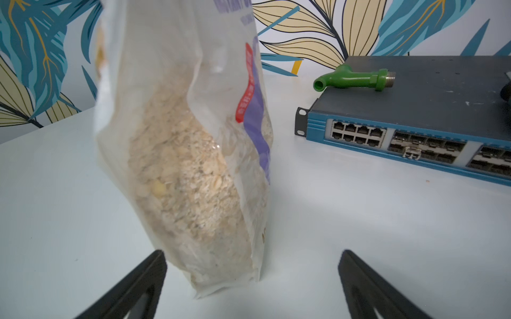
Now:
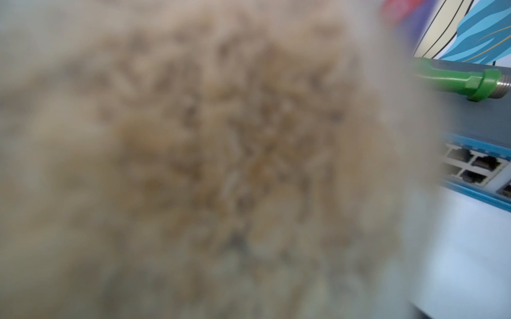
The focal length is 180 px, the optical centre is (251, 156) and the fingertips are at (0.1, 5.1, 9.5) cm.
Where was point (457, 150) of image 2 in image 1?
[361, 127]
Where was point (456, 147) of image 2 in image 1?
[359, 126]
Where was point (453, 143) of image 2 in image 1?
[357, 123]
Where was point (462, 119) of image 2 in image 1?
[368, 105]
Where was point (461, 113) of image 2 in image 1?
[369, 101]
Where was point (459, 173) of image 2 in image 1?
[366, 142]
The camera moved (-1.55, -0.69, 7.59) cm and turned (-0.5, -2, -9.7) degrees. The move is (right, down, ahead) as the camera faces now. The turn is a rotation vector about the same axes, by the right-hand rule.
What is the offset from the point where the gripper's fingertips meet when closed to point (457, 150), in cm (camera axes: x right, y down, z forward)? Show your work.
Match in image 1: (361, 127)
Lens distortion: small
With the camera's turn undone = (361, 127) rotated by (0.5, 2, 9.7) degrees = (373, 145)
Disparity in x = 373 - 457 = -84 px
Pixels from centre = 373 - 251 = 122 px
Depth = (focal length · move right - pixels from centre · move ahead) / disparity = (180 · (-1.55) - 122 · 7.59) / (-84) = (-279 - 925.98) / (-84) = -1204.98 / (-84) = 14.3 cm
Right of the camera = (x - centre x) · depth / focal length = (457 - 251) · 14.3 / 180 = 16.4 cm
Down from the camera = (y - centre y) · depth / focal length = (150 - 156) · 14.3 / 180 = -0.5 cm
From the fingertips = (right, down, depth) - fingertips = (16.4, -0.5, 14.3) - (0.1, 5.1, 9.5) = (16.3, -5.6, 4.8) cm
Would closing now pinch that exact spot? no
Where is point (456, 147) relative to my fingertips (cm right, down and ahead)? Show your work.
Match in image 1: (359, 126)
Lens distortion: small
With the camera's turn undone = (359, 126) rotated by (0.5, 2, 9.7) degrees = (372, 143)
Disparity in x = 372 - 456 = -84 px
Pixels from centre = 372 - 251 = 121 px
Depth = (focal length · move right - pixels from centre · move ahead) / disparity = (180 · (-1.55) - 121 · 7.59) / (-84) = (-279 - 918.39) / (-84) = -1197.39 / (-84) = 14.3 cm
Right of the camera = (x - centre x) · depth / focal length = (456 - 251) · 14.3 / 180 = 16.3 cm
Down from the camera = (y - centre y) · depth / focal length = (147 - 156) · 14.3 / 180 = -0.7 cm
From the fingertips = (right, down, depth) - fingertips = (16.3, -0.7, 14.3) - (0.1, 5.1, 9.5) = (16.2, -5.8, 4.8) cm
Would closing now pinch that exact spot? no
